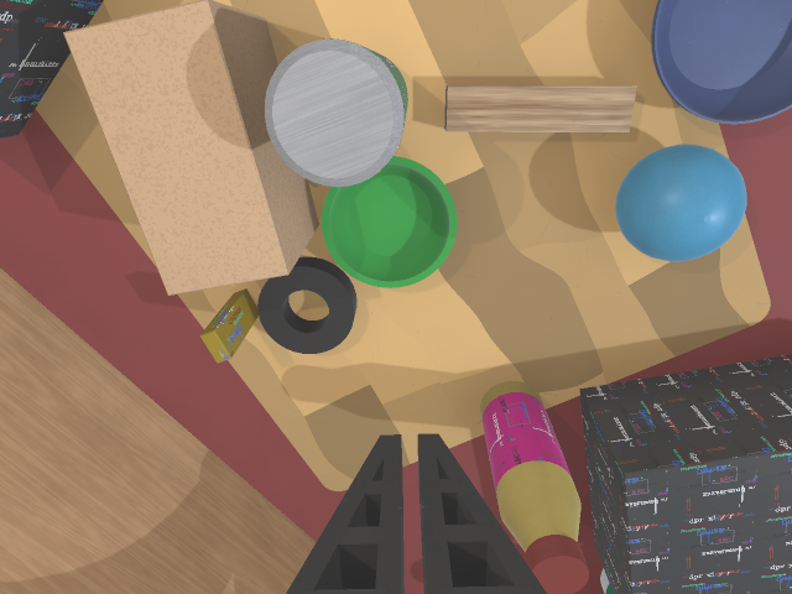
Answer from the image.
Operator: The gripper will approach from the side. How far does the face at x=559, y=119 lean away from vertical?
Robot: ~90°
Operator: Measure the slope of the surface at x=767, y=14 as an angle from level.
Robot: ~0°
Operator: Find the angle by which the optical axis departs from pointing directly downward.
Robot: ~24°
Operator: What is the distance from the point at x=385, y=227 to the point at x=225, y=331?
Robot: ~12.0 centimeters
